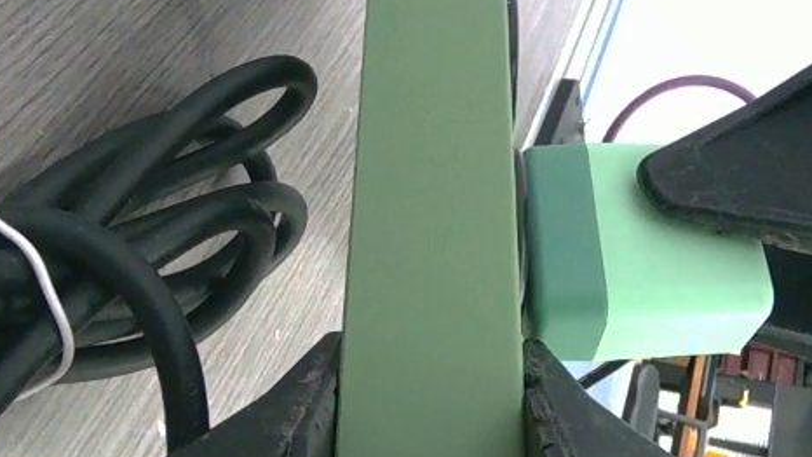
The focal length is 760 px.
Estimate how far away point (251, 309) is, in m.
0.212
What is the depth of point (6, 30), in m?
0.133
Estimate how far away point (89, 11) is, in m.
0.149
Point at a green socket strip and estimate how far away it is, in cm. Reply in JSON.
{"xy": [429, 443], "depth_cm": 10.7}
